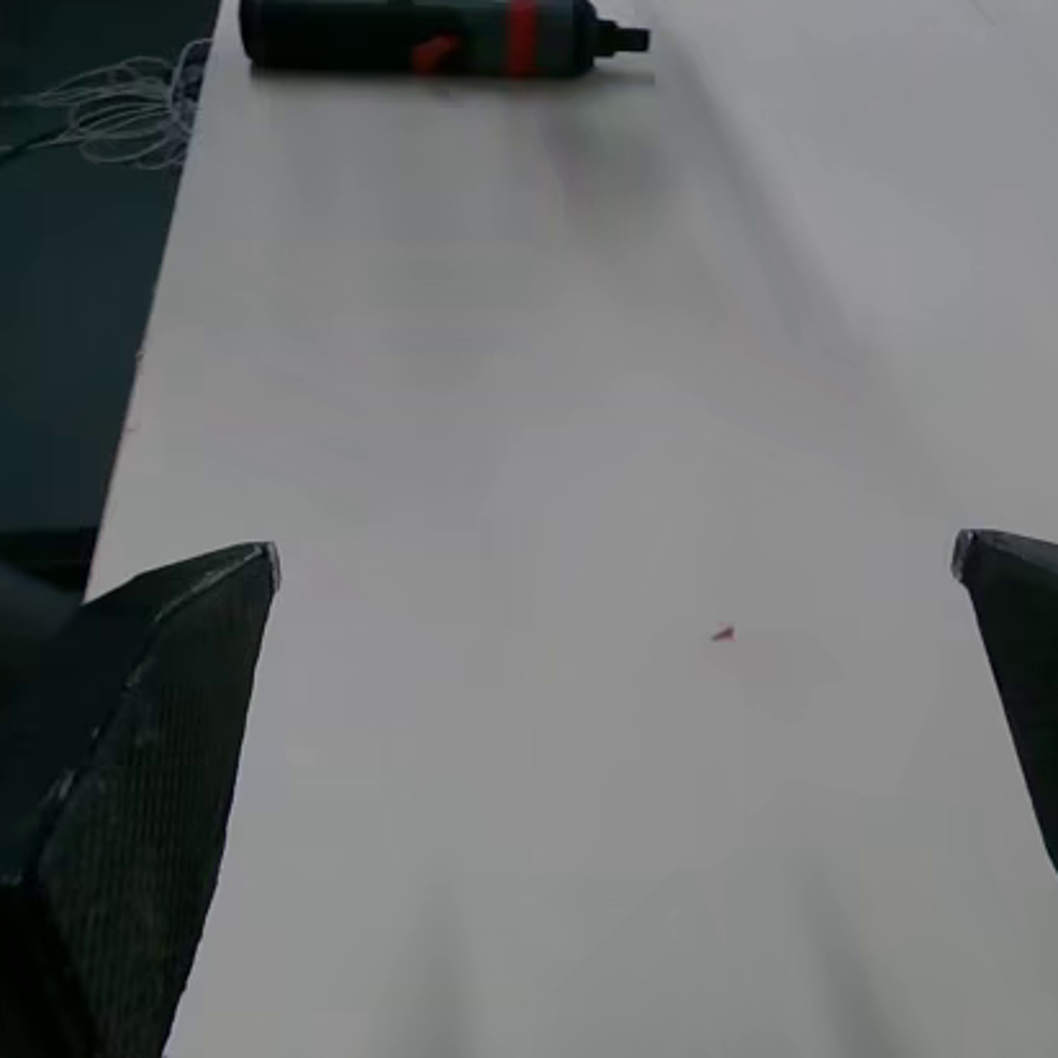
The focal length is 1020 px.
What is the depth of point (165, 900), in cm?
7.2
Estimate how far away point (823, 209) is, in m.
0.38
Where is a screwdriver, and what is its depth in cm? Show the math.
Location: (442, 29)
Edges: (239, 24), (645, 41)
Span in the image = √((645 − 239)² + (41 − 24)²) = 406 px
Actual span ≈ 16.9 cm
Distance = focal length × actual span / span in the image = 1020 × 16.9 / 406 = 42.5 cm
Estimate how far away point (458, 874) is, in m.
0.22
